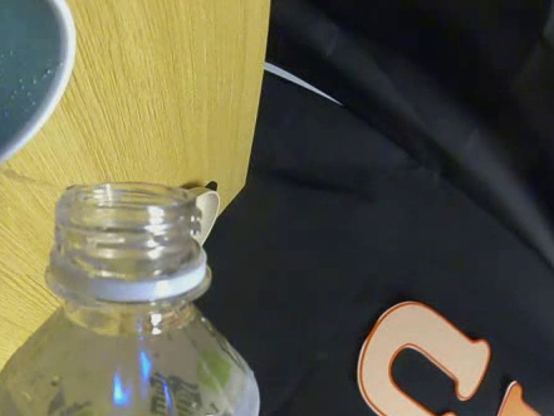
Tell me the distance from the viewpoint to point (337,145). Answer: Approximately 108.8 centimeters.
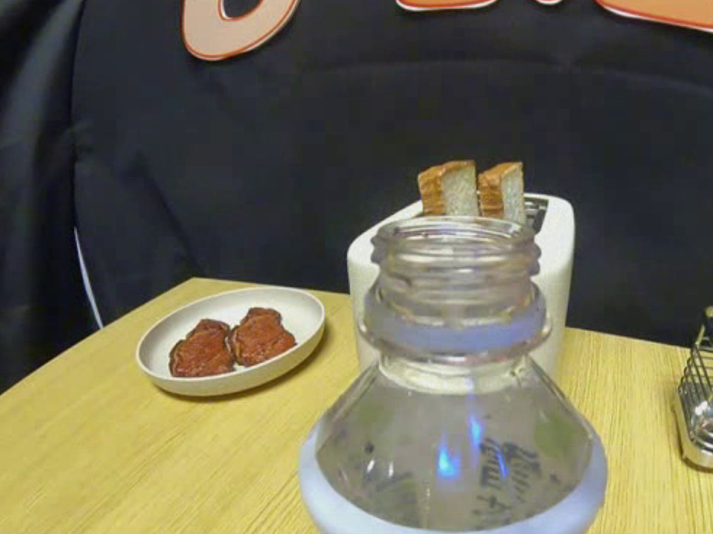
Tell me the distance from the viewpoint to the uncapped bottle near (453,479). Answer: Approximately 6.7 centimeters.
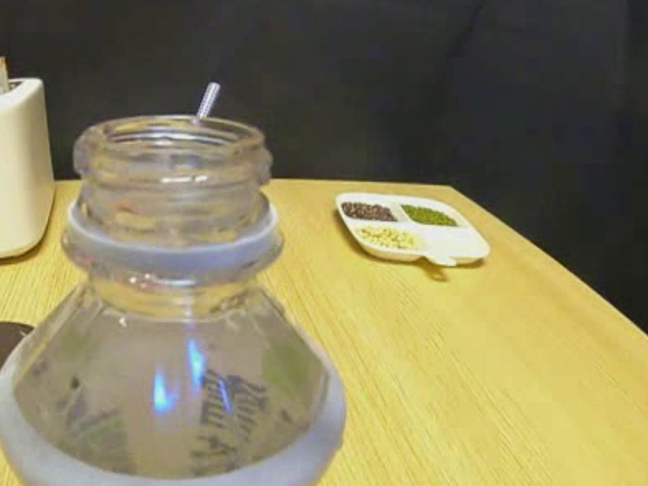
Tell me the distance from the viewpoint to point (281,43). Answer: Approximately 65.4 centimeters.
